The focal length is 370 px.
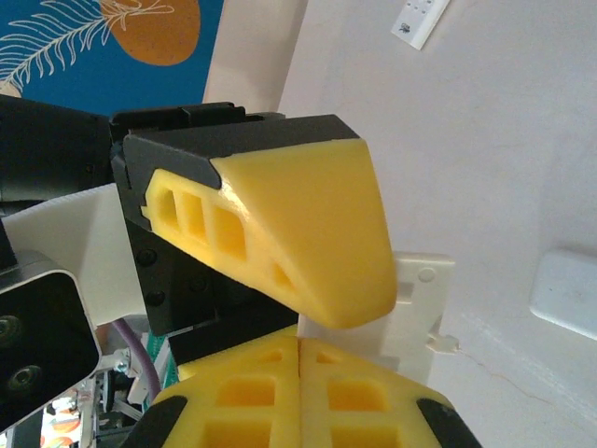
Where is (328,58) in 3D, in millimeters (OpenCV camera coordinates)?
(51, -264, 583)

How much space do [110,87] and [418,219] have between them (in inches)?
22.20

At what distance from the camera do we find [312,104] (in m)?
0.610

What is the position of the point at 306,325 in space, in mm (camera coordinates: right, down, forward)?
(2, 25, 91)

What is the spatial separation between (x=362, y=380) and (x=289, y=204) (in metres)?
0.036

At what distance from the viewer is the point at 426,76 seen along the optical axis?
1.338 feet

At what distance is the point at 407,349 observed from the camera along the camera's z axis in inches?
3.65

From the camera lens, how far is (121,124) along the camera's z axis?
11.6cm

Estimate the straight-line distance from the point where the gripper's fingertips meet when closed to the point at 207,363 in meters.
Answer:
0.041

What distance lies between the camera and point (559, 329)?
0.276 meters

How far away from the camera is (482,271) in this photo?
0.332 metres

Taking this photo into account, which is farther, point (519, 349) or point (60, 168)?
point (519, 349)

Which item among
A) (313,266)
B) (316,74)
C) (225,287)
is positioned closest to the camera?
(313,266)

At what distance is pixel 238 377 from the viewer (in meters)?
0.070

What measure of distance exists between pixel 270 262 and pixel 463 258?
0.328 metres

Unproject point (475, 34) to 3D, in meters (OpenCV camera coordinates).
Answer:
(0.177, -0.188, 0.359)

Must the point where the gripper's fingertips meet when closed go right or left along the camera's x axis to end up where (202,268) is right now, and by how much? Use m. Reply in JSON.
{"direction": "left", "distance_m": 0.036}

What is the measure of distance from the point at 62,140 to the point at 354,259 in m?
0.160

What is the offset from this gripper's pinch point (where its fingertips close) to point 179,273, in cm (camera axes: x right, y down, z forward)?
(-4.3, -1.6, 3.7)

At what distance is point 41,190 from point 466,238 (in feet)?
1.098

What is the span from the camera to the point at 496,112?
333mm

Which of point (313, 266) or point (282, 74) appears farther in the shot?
point (282, 74)

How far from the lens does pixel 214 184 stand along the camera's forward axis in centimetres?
6.9

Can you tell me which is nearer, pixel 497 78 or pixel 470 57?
pixel 497 78

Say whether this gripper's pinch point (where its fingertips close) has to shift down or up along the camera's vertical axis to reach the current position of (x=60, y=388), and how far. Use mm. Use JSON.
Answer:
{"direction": "down", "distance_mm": 19}

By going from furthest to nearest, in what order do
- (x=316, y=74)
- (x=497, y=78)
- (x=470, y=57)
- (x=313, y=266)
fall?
1. (x=316, y=74)
2. (x=470, y=57)
3. (x=497, y=78)
4. (x=313, y=266)

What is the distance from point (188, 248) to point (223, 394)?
0.109 ft
